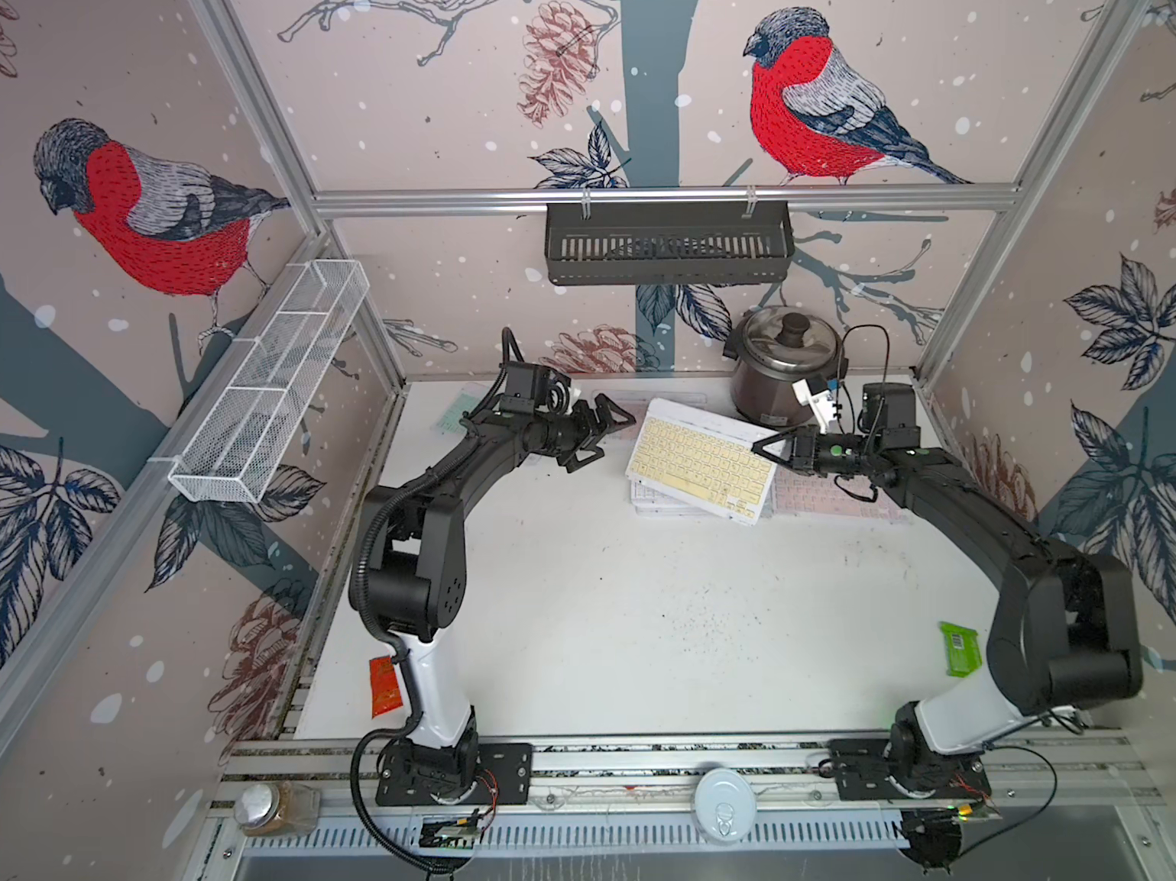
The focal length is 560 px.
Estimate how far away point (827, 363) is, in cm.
101.8
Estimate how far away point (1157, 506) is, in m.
0.70
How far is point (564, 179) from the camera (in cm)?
95.3
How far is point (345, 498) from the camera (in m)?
1.08
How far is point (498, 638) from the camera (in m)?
0.88
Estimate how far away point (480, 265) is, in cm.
107.3
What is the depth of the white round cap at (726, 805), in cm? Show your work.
Endpoints: (694, 805), (757, 805)
Physical span ≈ 7.7 cm
Apparent span = 757 - 694 = 63 px
Distance from the camera = focal length · physical span / apparent span = 560 · 7.7 / 63 = 68.4 cm
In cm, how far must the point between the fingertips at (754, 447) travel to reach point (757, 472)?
3.9
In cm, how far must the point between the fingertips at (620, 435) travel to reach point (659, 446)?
6.8
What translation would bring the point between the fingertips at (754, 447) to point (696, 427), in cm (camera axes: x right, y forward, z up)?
-8.2, 5.7, 3.0
